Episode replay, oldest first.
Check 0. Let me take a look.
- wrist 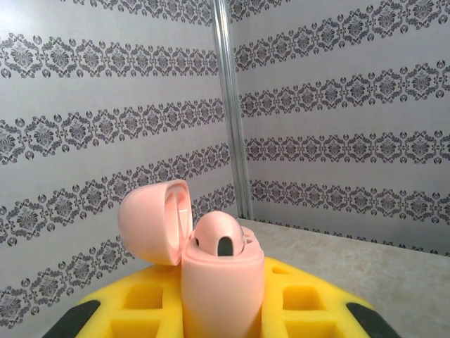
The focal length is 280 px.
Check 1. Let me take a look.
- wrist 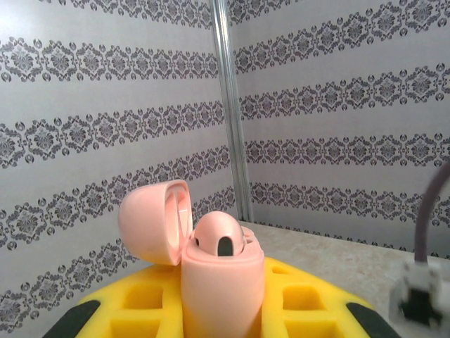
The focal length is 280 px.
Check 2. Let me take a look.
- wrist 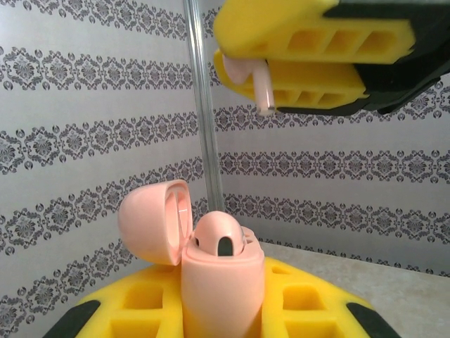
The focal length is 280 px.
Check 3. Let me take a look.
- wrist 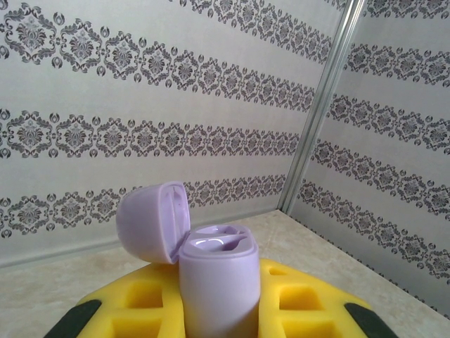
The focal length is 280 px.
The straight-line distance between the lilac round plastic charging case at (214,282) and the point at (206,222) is 650mm.
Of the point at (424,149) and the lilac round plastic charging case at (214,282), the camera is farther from the point at (424,149).
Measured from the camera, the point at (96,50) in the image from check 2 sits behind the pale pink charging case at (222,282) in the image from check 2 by 513mm.
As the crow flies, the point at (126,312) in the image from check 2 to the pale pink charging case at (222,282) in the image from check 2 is 23mm.
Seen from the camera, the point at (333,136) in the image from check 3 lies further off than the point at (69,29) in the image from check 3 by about 416mm.
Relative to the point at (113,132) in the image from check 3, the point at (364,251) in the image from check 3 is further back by 265mm.
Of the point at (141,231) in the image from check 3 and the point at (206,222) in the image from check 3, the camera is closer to the point at (141,231) in the image from check 3.
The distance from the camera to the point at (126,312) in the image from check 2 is 63mm.
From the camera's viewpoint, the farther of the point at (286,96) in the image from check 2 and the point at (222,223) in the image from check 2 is the point at (286,96) in the image from check 2.
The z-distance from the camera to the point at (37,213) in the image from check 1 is 482mm.
